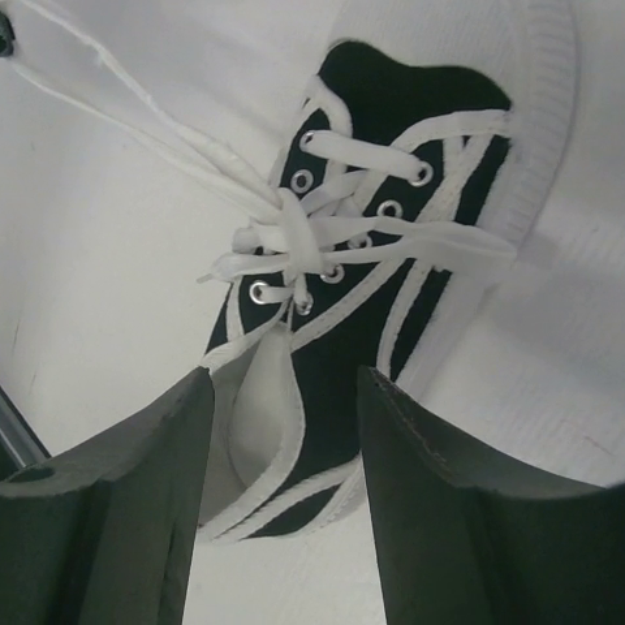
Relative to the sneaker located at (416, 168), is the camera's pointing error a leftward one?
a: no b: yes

b: yes

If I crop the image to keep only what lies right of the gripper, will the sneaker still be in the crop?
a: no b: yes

b: yes

